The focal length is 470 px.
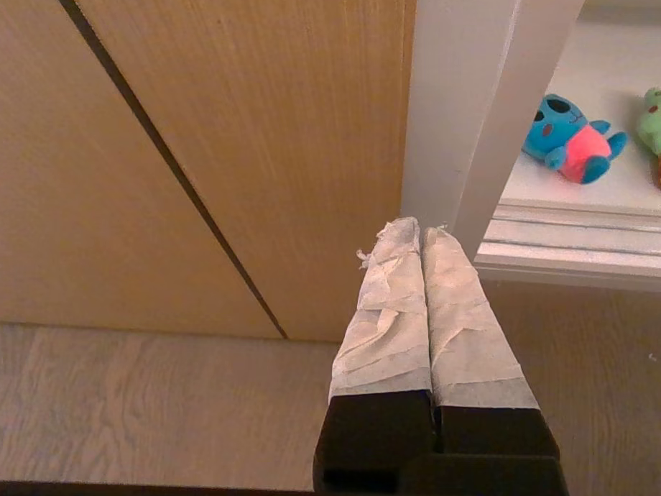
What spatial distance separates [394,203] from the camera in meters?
0.330

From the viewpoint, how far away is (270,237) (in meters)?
0.398

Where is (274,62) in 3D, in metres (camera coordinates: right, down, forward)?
(-0.027, -0.090, 0.230)

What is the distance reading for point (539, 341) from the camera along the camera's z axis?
2.224 feet

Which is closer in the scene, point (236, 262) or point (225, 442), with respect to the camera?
point (236, 262)

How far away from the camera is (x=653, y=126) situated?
666 mm

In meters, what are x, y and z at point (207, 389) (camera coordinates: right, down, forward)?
(-0.178, 0.208, 0.696)

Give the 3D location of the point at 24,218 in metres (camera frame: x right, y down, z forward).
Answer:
(-0.254, -0.024, 0.410)

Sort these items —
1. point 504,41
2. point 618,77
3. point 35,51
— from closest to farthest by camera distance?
point 35,51 < point 504,41 < point 618,77

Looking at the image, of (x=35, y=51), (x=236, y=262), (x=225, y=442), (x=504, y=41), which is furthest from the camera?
(x=225, y=442)

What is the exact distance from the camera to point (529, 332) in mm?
685

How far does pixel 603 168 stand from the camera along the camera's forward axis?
0.640 meters

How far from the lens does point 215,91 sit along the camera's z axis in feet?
0.830

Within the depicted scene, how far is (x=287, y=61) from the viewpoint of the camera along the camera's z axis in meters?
0.229

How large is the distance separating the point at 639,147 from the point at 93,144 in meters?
0.778

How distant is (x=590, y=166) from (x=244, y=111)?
1.865ft

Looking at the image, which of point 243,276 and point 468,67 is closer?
point 468,67

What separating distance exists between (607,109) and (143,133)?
2.507 ft

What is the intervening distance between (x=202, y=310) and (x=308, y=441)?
23.5cm

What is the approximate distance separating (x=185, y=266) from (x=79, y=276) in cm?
13.9

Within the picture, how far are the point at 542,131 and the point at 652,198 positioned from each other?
0.208 m

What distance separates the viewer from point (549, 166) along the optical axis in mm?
668

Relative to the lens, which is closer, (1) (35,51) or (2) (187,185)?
(1) (35,51)
